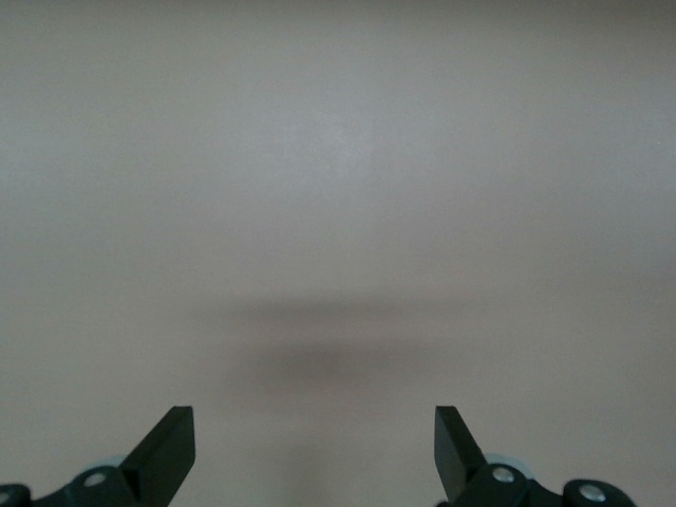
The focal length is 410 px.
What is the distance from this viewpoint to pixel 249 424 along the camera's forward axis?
2.090 feet

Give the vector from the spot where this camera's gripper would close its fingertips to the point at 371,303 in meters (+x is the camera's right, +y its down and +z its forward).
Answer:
(0.055, 0.006, 0.451)

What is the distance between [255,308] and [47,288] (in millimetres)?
316

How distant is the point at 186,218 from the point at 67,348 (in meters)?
0.28

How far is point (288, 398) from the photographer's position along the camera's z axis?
2.074 feet

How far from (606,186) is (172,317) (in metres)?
0.67

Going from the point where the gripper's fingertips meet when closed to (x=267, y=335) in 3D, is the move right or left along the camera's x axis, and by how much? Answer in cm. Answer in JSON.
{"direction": "left", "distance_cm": 10.1}

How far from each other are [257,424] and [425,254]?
370mm

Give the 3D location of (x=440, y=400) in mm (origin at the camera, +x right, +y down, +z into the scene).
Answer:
(154, 221, 632)

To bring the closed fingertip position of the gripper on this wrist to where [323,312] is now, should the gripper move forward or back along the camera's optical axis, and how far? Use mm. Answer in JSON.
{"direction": "forward", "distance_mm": 452}

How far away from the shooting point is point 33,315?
2.025ft

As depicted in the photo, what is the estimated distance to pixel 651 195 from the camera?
0.59m

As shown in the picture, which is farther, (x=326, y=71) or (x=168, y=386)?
(x=168, y=386)

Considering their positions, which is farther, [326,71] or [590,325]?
[590,325]

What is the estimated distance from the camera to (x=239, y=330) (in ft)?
2.03

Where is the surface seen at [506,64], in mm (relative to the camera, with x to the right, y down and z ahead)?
(233, -273, 574)

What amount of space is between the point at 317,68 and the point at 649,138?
48.7 cm

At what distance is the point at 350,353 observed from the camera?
0.62 meters

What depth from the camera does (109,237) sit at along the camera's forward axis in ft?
1.98

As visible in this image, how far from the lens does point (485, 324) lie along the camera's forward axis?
0.62 meters

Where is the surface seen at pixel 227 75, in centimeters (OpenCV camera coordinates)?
(-16.1, -25.8, 57.6)

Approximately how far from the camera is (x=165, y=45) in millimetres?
570

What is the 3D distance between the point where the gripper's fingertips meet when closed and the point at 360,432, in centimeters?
52.1

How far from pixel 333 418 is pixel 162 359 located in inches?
10.99

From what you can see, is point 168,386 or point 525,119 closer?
point 525,119
